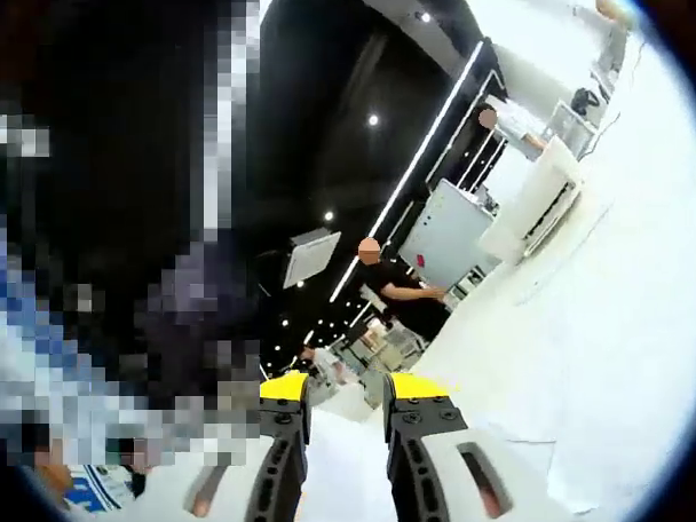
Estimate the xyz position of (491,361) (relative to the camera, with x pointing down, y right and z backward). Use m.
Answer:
(0.156, 0.226, -0.306)

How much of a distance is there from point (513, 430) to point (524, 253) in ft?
1.72

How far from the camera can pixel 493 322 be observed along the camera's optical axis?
1.448 ft

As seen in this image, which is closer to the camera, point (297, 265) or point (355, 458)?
point (355, 458)

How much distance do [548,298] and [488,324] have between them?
207mm

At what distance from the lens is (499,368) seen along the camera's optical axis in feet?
0.87

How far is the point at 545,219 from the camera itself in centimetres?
52.7

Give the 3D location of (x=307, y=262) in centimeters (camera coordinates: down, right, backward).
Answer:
(2.5, -61.3, -360.3)

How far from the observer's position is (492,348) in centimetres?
34.2

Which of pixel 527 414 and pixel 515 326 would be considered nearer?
pixel 527 414

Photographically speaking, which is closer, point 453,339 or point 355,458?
point 355,458

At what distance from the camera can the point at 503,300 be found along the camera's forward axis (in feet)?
1.63

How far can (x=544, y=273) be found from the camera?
36.0cm

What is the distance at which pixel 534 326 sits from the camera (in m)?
0.26

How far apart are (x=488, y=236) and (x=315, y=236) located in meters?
3.00

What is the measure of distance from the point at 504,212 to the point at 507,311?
0.32m

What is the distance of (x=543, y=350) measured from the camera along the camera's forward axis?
0.644ft

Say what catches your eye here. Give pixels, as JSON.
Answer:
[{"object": "bench", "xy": [621, 332]}, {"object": "white cabinet", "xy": [449, 235]}, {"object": "black shirt", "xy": [388, 275]}]
